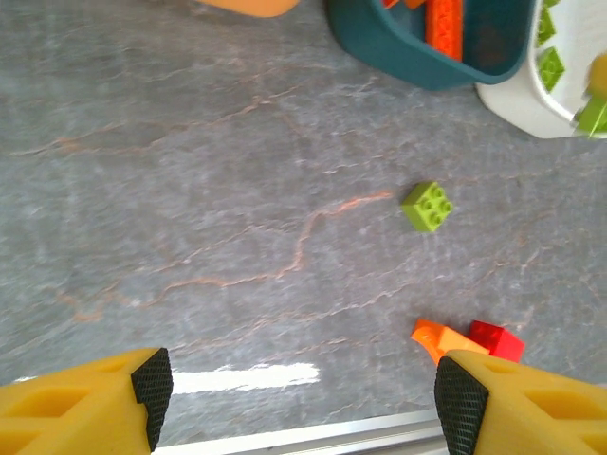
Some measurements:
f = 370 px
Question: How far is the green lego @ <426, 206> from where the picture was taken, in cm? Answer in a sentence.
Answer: The green lego @ <426, 206> lies at roughly 31.1 centimeters from the camera.

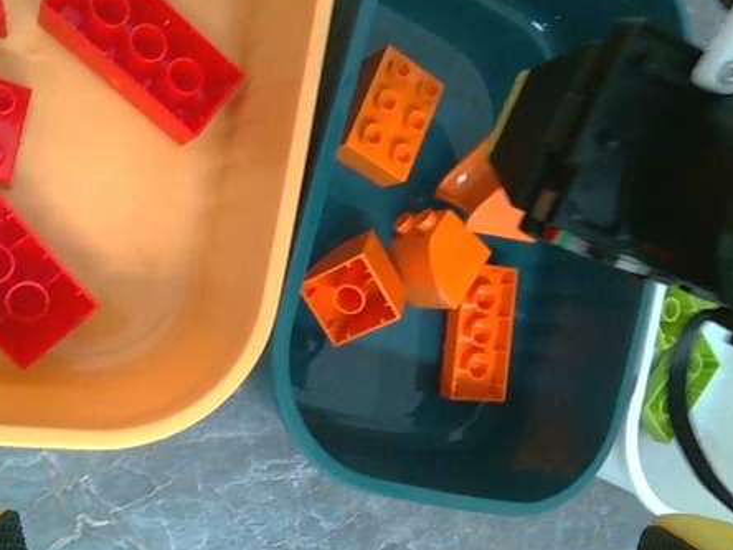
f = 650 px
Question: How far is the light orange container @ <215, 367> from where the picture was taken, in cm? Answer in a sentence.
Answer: The light orange container @ <215, 367> lies at roughly 20.2 centimeters from the camera.

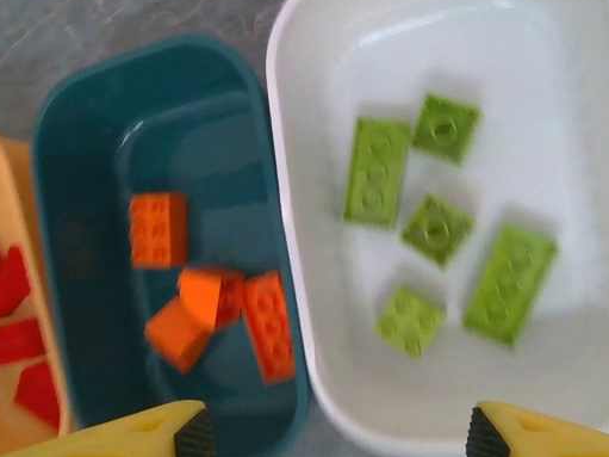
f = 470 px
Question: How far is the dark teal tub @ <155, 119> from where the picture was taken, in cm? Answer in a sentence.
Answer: The dark teal tub @ <155, 119> lies at roughly 34.2 centimeters from the camera.

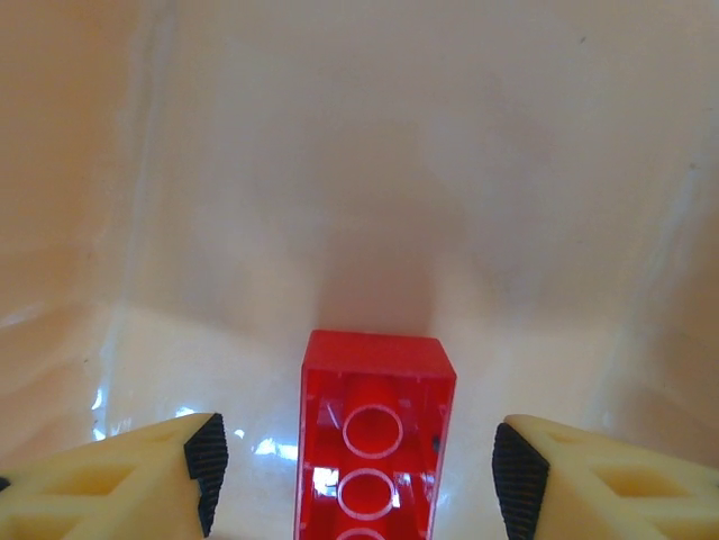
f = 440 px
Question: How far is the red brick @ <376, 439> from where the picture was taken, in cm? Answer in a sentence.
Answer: The red brick @ <376, 439> lies at roughly 9.5 centimeters from the camera.

